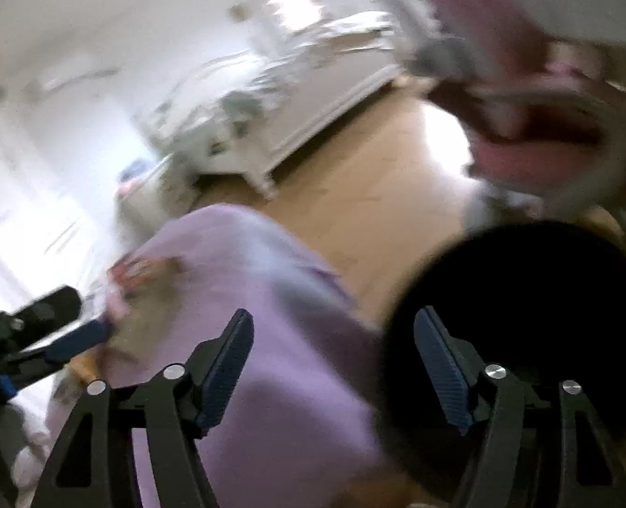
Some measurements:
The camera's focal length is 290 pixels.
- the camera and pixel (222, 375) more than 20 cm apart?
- Nope
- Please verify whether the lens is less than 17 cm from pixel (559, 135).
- Nope
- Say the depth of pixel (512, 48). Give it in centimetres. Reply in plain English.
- I'd estimate 25.5 cm.
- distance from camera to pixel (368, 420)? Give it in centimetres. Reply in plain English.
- I'd say 20.6 cm.
